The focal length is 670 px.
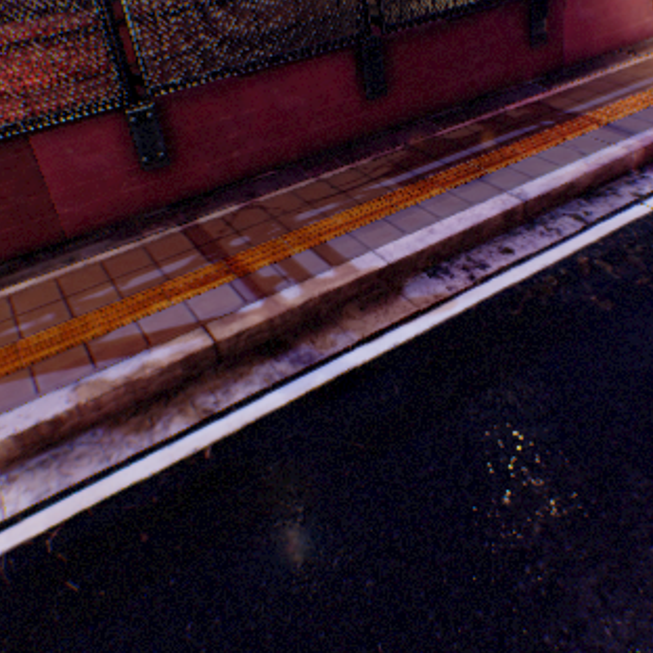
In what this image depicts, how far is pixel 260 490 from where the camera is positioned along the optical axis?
381 centimetres

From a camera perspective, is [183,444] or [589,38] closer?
[183,444]

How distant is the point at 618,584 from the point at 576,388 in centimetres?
121

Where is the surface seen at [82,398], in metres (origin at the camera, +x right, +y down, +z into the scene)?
(-1.43, 0.38, 4.31)

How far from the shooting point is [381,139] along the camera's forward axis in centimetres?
673

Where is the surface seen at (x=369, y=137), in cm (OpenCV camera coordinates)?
(47, -202, 680)

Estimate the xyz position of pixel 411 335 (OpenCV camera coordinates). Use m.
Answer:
(0.60, 0.03, 4.60)

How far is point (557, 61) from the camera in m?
7.62

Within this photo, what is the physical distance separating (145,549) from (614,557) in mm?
2255

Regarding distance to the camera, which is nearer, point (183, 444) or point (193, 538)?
point (193, 538)

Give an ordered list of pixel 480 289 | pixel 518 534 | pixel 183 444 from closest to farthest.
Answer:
pixel 518 534 → pixel 183 444 → pixel 480 289

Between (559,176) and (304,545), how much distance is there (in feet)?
12.6

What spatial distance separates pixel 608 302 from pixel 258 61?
3.54 metres

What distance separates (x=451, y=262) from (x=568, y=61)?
4283 mm

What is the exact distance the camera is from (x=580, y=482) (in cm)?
349

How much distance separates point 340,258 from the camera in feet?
16.8

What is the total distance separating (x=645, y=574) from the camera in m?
3.07

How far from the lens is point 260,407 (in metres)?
4.31

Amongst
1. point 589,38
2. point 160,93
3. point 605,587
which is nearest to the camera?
point 605,587

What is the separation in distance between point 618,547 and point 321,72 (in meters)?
4.81

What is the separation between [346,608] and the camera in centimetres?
323

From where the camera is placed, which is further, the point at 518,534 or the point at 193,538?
the point at 193,538

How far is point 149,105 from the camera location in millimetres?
5533
